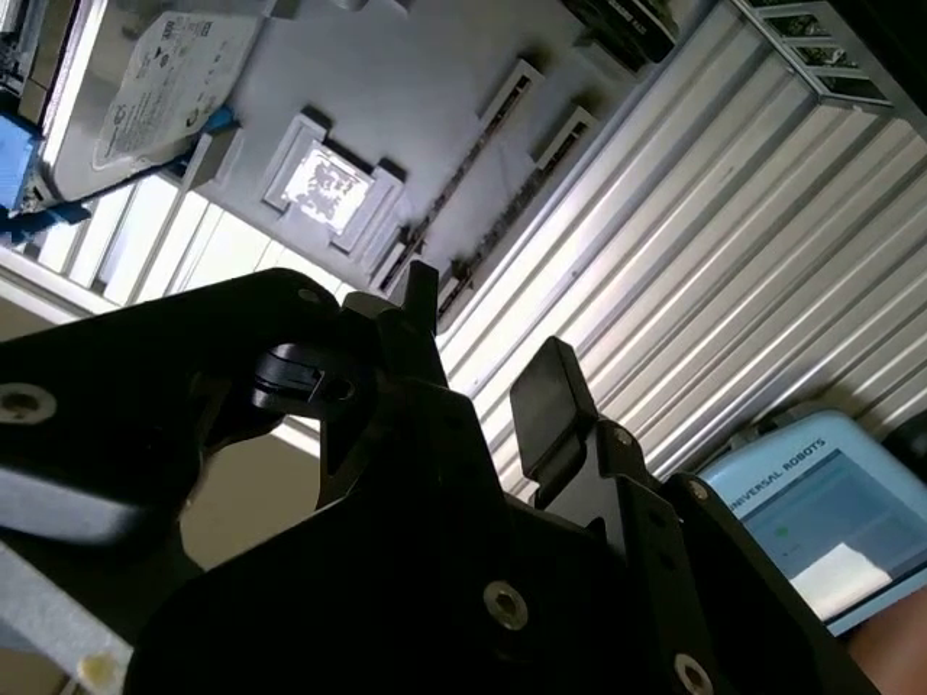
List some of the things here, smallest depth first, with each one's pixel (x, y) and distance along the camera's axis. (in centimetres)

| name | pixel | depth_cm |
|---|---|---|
| silver hard drive | [113, 90] | 19.0 |
| blue plastic part | [80, 212] | 20.7 |
| blue plastic part | [223, 116] | 29.1 |

